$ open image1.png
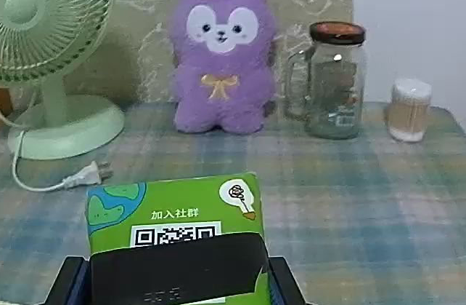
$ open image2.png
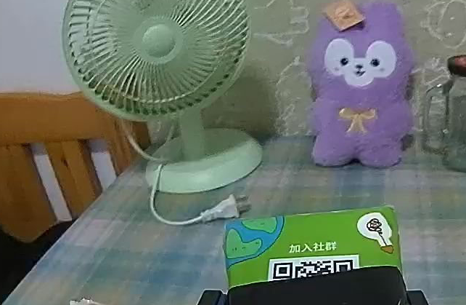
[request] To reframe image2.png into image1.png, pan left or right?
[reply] right
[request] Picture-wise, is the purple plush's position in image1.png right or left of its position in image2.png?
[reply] left
